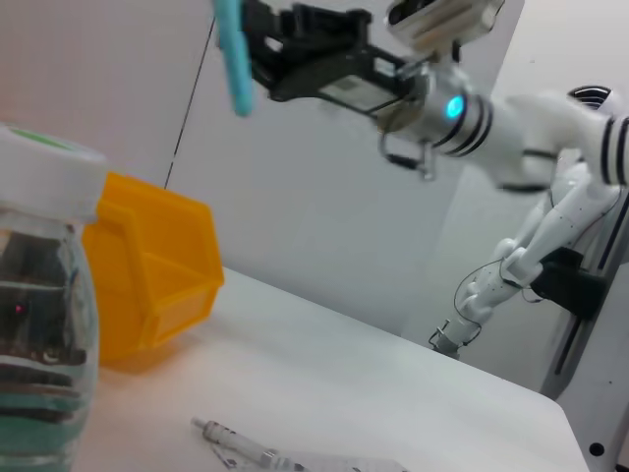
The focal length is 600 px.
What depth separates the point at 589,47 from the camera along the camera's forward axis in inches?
88.87

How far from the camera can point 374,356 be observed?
67.3cm

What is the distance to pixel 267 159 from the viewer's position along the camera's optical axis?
857 mm

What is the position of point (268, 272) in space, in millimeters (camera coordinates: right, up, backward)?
(-57, -50, -875)

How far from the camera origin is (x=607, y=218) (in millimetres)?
1835

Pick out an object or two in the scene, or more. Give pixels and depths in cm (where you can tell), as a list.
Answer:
- trash can (152, 276)
- pen (237, 447): 38.2 cm
- scissors (234, 54)
- bottle (39, 325): 16.5 cm

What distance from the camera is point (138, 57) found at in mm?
734

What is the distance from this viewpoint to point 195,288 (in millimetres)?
495

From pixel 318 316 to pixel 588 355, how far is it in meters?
1.37

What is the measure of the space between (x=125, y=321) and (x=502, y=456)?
339 millimetres

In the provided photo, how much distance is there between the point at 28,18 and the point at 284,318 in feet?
1.40

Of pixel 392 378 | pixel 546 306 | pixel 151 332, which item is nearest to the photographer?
pixel 151 332

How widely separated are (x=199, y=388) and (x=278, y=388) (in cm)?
7.6

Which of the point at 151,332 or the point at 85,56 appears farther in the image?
the point at 85,56

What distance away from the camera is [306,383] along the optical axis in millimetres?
536

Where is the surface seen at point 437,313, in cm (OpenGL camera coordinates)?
(53.1, -30.6, -245.4)

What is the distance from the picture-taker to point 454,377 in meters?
0.70

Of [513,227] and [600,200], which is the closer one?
[600,200]
